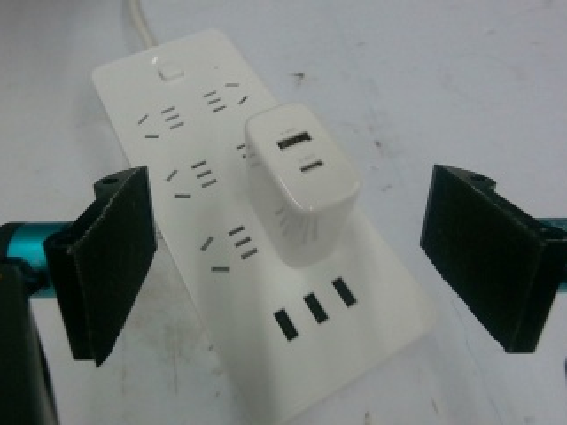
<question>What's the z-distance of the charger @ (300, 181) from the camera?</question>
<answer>about 13.0 centimeters</answer>
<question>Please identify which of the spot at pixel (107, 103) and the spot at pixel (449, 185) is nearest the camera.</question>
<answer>the spot at pixel (449, 185)</answer>
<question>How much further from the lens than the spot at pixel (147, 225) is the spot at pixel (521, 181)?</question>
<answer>about 12.2 centimeters</answer>
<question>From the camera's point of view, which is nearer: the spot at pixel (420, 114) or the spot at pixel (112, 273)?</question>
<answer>the spot at pixel (112, 273)</answer>
